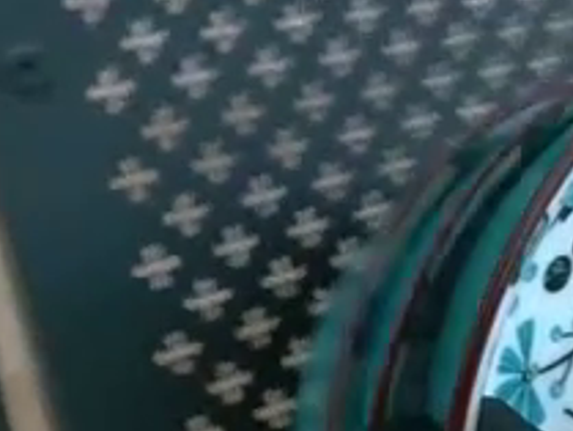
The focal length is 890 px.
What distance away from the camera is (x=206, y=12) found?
17.4 cm

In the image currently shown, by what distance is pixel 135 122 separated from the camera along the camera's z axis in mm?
167

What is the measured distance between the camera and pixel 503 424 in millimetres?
93

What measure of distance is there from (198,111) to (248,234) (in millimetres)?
26

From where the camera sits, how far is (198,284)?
171 mm

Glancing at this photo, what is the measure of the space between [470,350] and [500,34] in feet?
0.456

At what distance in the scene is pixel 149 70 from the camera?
0.552 feet

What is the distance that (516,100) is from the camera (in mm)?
215

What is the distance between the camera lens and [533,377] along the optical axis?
0.484 feet

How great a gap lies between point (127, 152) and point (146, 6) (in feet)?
0.088

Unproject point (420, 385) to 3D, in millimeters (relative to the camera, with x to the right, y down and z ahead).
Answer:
(16, 20, 102)

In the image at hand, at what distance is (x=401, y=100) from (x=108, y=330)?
0.083 metres

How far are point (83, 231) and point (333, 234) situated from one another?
52mm

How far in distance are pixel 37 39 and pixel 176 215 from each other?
39 mm

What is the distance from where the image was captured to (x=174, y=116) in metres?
0.171

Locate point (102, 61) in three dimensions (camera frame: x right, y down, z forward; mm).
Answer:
(-32, -27, 163)

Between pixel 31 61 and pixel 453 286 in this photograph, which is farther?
pixel 31 61

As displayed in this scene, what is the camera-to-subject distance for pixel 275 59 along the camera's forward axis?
0.182 metres

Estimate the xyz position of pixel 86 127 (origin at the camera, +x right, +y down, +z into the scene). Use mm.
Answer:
(-35, -15, 162)
